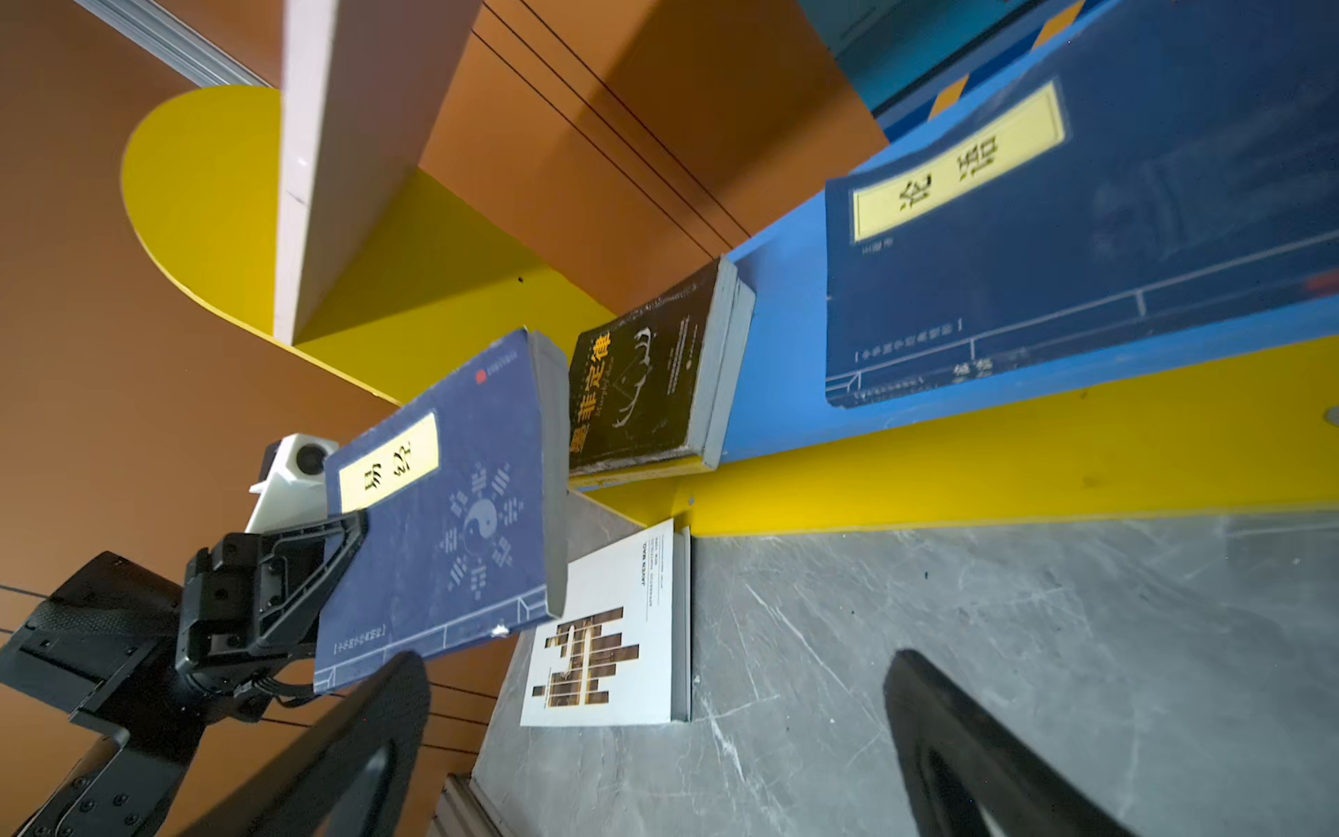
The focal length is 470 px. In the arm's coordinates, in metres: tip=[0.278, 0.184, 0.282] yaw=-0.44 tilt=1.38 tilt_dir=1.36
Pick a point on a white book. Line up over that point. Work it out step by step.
White book: at (611, 655)
Going straight down, the gripper lands at: (1090, 817)
Offset right in the image ~ -0.340 m
Offset up in the image ~ 0.155 m
Image right, in the arm's axes = (cos(yaw), sin(yaw)) = (cos(-0.44), sin(-0.44)) = (0.905, -0.426)
Image up, in the arm's axes = (-sin(yaw), cos(yaw)) = (0.426, 0.905)
Move = offset right * image right + offset up * image up = -0.340 * (0.905, -0.426) + 0.155 * (0.426, 0.905) = (-0.242, 0.285) m
New position = tip + move = (0.278, 0.184) + (-0.242, 0.285) = (0.036, 0.469) m
Length of the move = sqrt((-0.242)**2 + 0.285**2) = 0.374 m
Lined up to begin with (within 0.02 m)? 0.374 >= 0.02, so no
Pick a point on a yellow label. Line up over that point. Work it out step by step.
Yellow label: at (1025, 132)
Going straight down, the gripper lands at: (1090, 817)
Offset right in the image ~ 0.140 m (as if seen from straight overhead; perspective puts the point's pixel left of the landing spot)
Offset up in the image ~ 0.191 m
Image right, in the arm's axes = (cos(yaw), sin(yaw)) = (cos(-0.44), sin(-0.44)) = (0.905, -0.426)
Image up, in the arm's axes = (-sin(yaw), cos(yaw)) = (0.426, 0.905)
Move = offset right * image right + offset up * image up = 0.140 * (0.905, -0.426) + 0.191 * (0.426, 0.905) = (0.208, 0.113) m
New position = tip + move = (0.278, 0.184) + (0.208, 0.113) = (0.486, 0.297) m
Length of the move = sqrt(0.208**2 + 0.113**2) = 0.237 m
Lined up to begin with (within 0.02 m)? 0.237 >= 0.02, so no
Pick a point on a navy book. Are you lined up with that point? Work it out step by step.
Navy book: at (1123, 207)
Going straight down, the gripper lands at: (1090, 817)
Offset right in the image ~ 0.137 m
Offset up in the image ~ 0.130 m
Image right, in the arm's axes = (cos(yaw), sin(yaw)) = (cos(-0.44), sin(-0.44)) = (0.905, -0.426)
Image up, in the arm's axes = (-sin(yaw), cos(yaw)) = (0.426, 0.905)
Move = offset right * image right + offset up * image up = 0.137 * (0.905, -0.426) + 0.130 * (0.426, 0.905) = (0.179, 0.059) m
New position = tip + move = (0.278, 0.184) + (0.179, 0.059) = (0.457, 0.243) m
Length of the move = sqrt(0.179**2 + 0.059**2) = 0.188 m
Lined up (within 0.02 m)? 0.188 >= 0.02, so no
